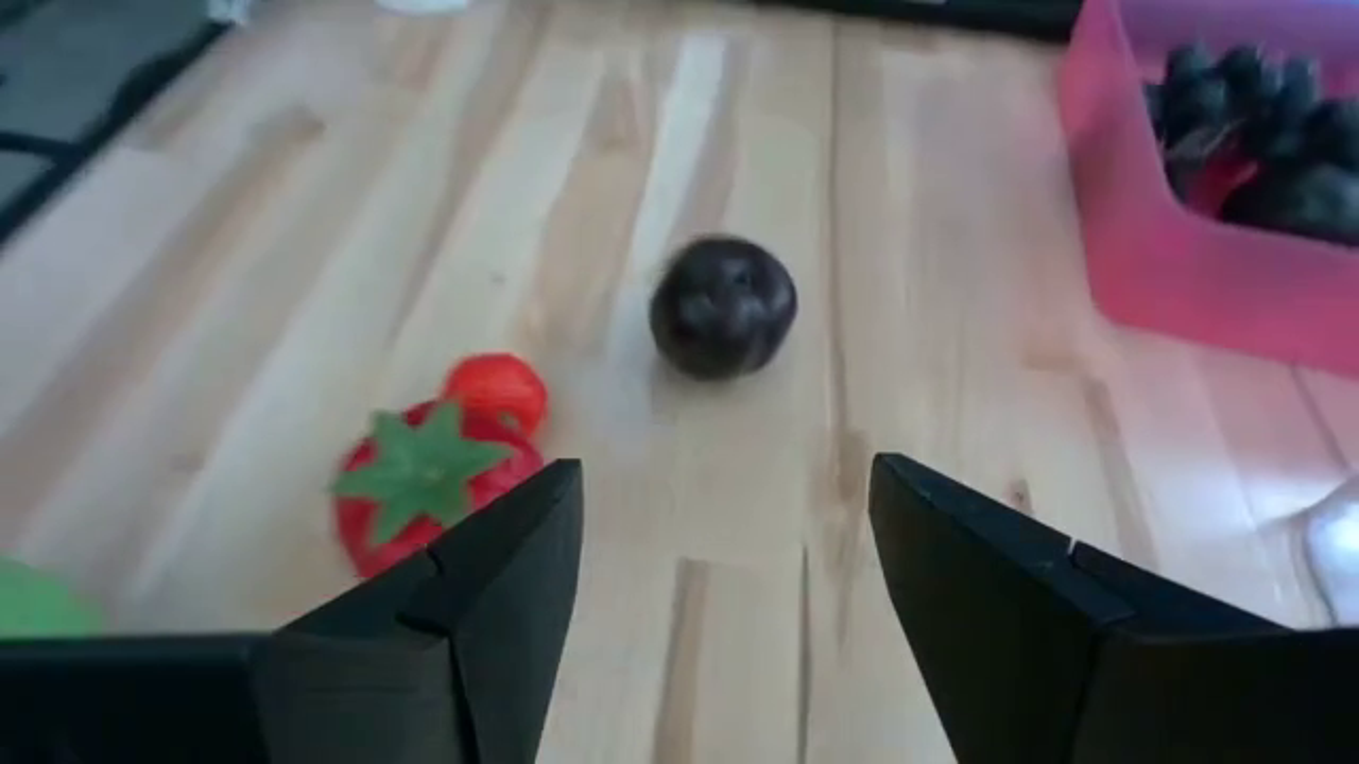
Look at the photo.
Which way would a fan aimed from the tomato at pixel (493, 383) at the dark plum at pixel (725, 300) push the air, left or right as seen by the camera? Right.
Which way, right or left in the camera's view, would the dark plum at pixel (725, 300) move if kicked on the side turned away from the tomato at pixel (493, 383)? Left.
